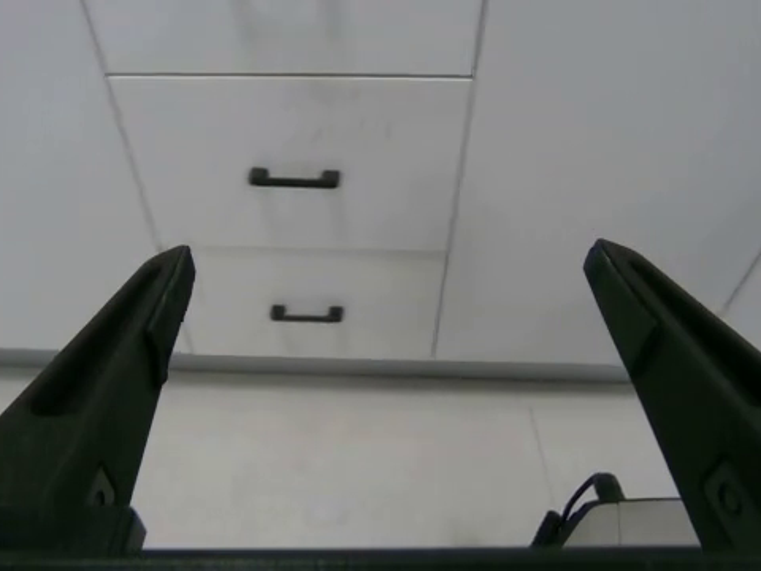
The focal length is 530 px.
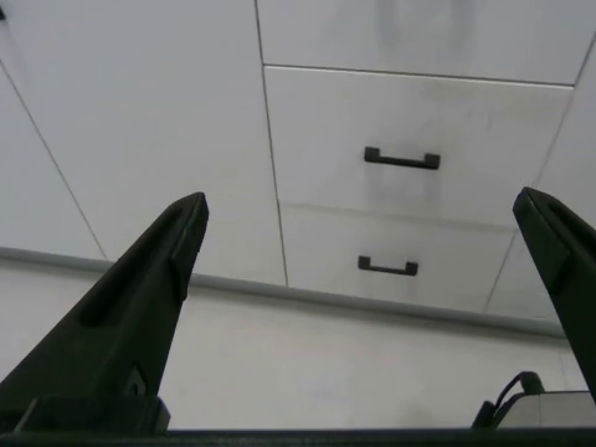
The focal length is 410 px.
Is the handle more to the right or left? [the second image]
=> right
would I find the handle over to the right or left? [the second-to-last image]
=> left
